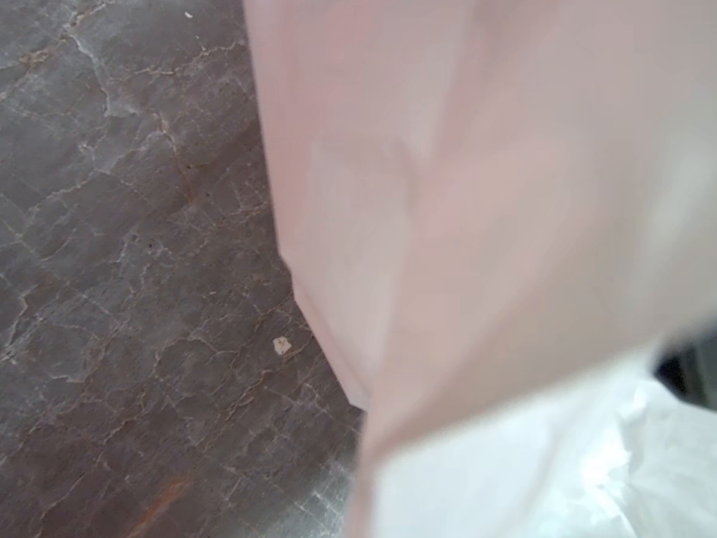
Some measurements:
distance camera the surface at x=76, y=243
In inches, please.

7.3 inches

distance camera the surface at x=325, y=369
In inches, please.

6.9 inches

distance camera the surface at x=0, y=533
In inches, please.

6.7 inches

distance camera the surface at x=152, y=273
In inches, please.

7.2 inches

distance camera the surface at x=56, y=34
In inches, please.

7.9 inches

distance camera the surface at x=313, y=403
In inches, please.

6.8 inches

